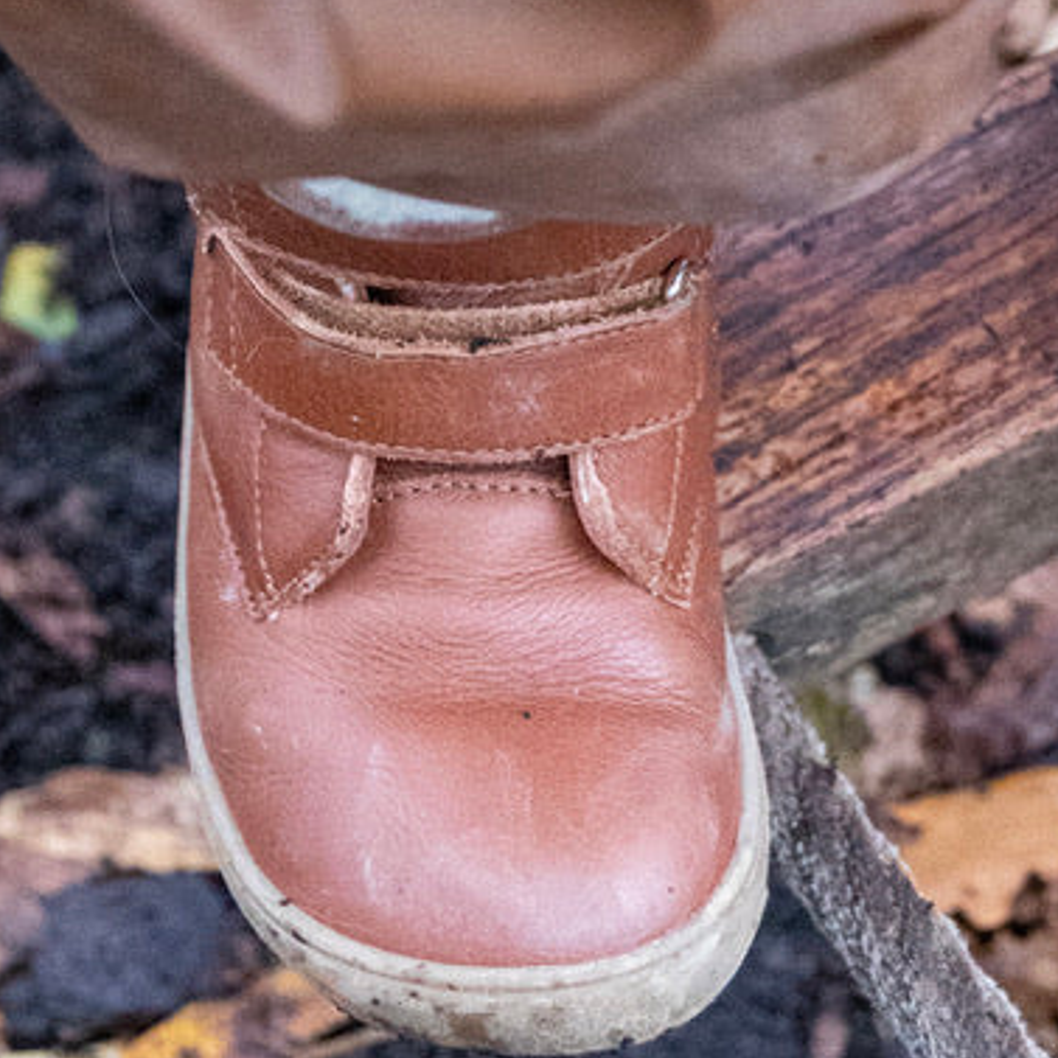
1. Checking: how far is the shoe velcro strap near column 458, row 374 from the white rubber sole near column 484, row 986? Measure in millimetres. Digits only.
74
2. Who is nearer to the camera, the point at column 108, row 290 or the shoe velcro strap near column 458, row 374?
shoe velcro strap near column 458, row 374
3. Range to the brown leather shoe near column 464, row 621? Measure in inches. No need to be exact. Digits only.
18
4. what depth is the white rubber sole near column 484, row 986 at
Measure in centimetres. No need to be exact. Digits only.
44
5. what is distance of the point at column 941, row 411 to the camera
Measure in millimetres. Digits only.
496
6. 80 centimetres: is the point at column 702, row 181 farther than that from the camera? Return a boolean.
false
